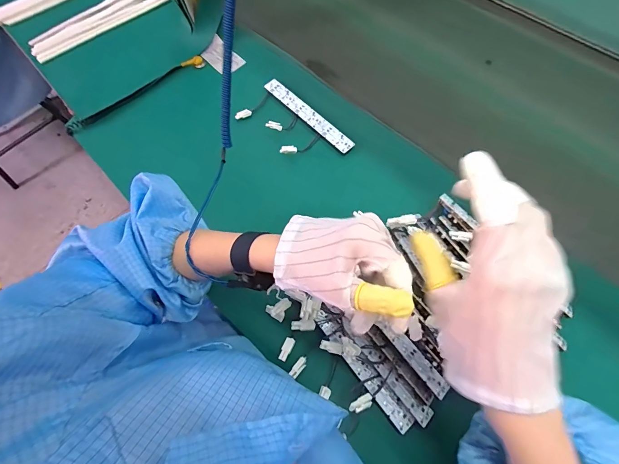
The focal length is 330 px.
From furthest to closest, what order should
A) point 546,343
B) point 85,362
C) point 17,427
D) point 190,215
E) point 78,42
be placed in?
point 78,42 > point 190,215 > point 85,362 > point 546,343 > point 17,427

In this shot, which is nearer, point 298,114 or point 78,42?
point 298,114

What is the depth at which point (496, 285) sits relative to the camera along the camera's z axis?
7.97 inches

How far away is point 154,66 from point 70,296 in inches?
31.91

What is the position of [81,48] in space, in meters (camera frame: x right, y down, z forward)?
(-0.513, -0.415, 0.714)

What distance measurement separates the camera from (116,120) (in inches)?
23.33

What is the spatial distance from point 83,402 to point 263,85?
52.5cm

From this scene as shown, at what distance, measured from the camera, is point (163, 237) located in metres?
0.34

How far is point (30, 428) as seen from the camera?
18.2cm

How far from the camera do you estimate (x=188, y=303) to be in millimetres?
363

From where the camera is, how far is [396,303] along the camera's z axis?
0.22 metres

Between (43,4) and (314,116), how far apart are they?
2.793 ft

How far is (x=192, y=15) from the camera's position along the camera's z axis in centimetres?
61.2

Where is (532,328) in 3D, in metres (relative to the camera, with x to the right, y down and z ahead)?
(0.133, 0.057, 0.208)

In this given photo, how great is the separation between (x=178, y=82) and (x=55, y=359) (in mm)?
557

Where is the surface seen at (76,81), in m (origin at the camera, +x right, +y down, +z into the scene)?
(-0.559, -0.360, 0.763)

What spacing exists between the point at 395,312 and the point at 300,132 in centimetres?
38.5

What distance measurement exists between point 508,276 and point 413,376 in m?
0.22

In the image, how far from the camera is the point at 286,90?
56.9cm

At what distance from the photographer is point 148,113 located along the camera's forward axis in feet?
2.02

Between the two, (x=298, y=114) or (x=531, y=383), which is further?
(x=298, y=114)

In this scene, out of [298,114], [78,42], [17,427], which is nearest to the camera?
[17,427]

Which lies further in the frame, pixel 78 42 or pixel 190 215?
pixel 78 42
